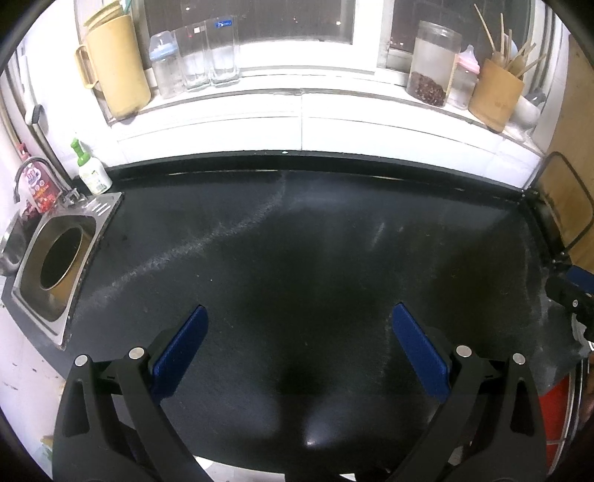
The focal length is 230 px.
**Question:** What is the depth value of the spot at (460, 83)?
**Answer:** Measured from the camera, the spot at (460, 83) is 283 millimeters away.

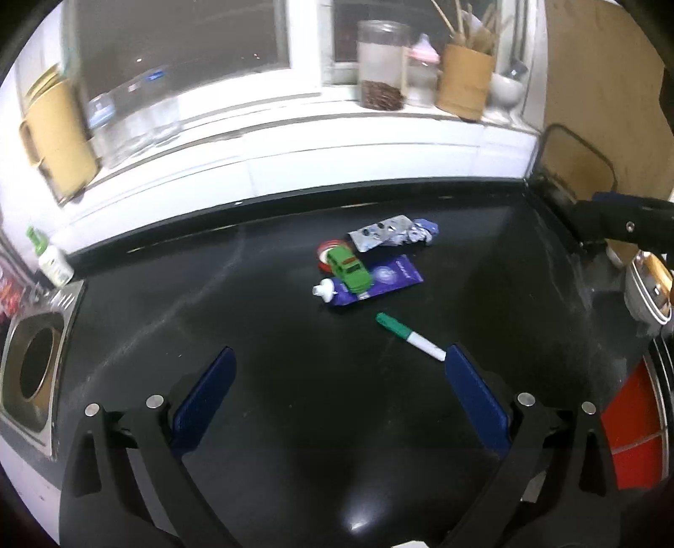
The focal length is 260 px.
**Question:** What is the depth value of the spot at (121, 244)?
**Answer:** Measured from the camera, the spot at (121, 244) is 399 millimeters away.

